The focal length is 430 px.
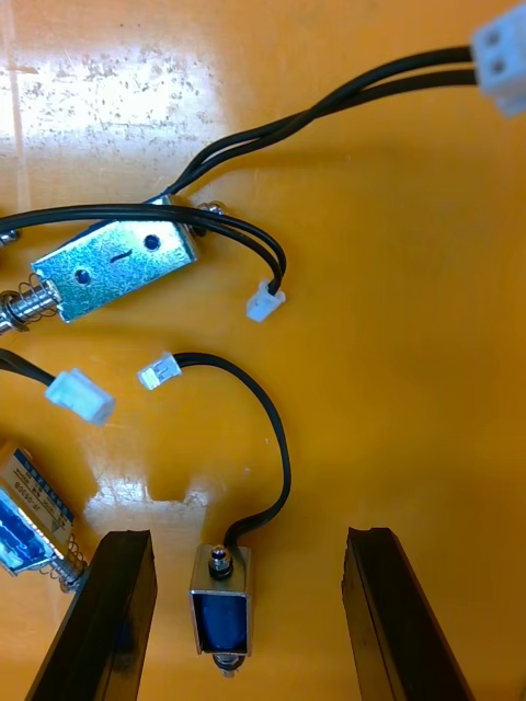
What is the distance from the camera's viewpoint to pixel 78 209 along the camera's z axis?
7.4cm

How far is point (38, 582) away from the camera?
12.5 centimetres

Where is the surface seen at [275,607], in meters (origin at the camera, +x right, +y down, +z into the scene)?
(0.007, 0.080, 0.128)

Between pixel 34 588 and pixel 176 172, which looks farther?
pixel 34 588

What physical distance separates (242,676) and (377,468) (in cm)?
8.6

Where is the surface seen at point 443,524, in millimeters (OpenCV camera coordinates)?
(53, 52, 119)

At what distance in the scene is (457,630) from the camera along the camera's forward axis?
132 mm

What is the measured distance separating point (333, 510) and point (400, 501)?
1.8 cm

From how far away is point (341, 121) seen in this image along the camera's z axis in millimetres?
88

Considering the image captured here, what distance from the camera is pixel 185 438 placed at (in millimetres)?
110

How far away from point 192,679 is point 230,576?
0.060m

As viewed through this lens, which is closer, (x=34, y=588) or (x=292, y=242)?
(x=292, y=242)

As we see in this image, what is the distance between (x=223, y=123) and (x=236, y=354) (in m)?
0.050

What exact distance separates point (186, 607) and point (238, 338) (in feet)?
0.283

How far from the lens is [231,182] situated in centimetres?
9.1

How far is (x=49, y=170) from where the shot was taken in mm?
90

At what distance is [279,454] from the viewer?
112 mm

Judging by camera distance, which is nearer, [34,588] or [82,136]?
[82,136]

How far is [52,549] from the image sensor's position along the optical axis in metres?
0.104

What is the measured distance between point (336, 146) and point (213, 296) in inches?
1.63

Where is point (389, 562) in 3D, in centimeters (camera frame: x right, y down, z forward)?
(2.8, 4.6, 8.8)
